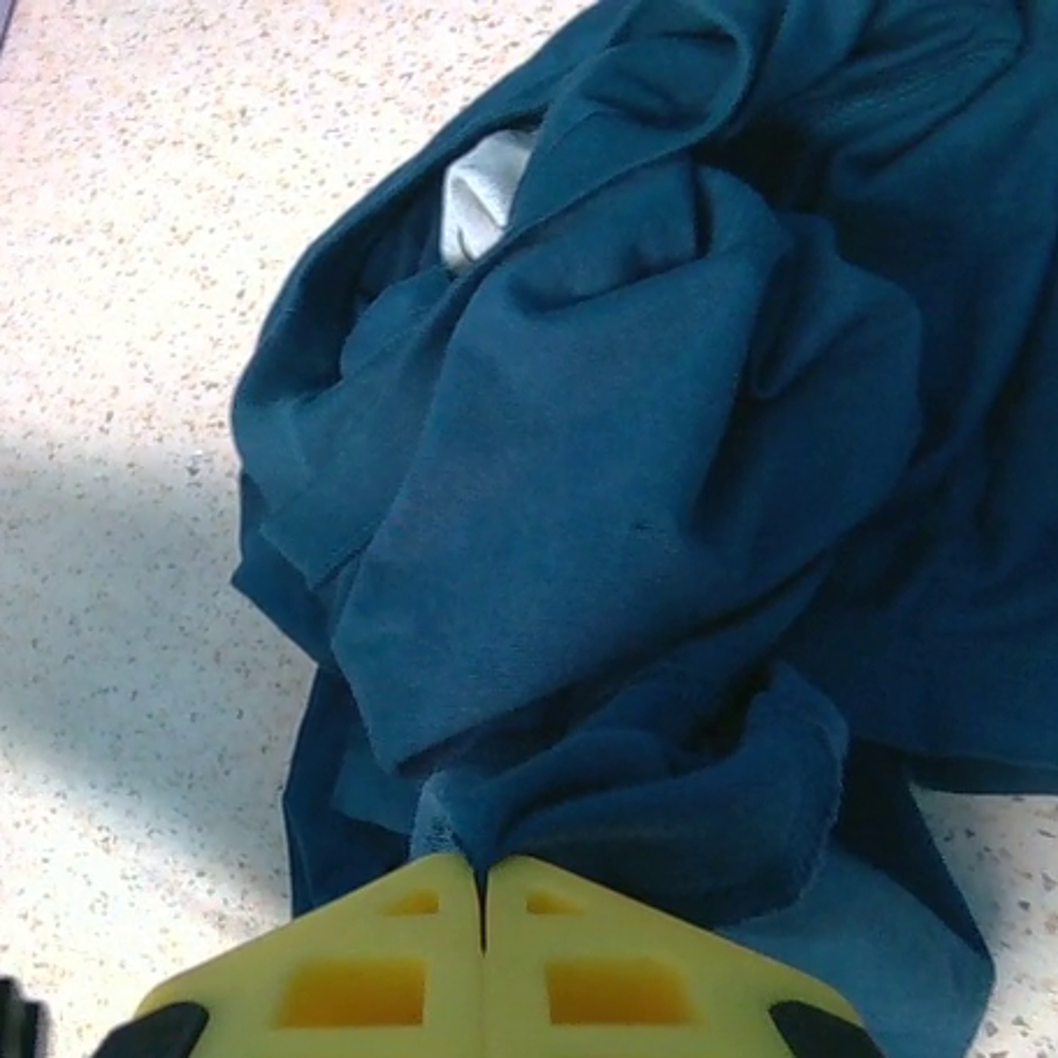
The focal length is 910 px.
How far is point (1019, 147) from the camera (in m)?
0.212
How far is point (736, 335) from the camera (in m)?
0.167
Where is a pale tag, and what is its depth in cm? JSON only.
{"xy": [481, 198], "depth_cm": 23.7}
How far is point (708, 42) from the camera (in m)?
0.218
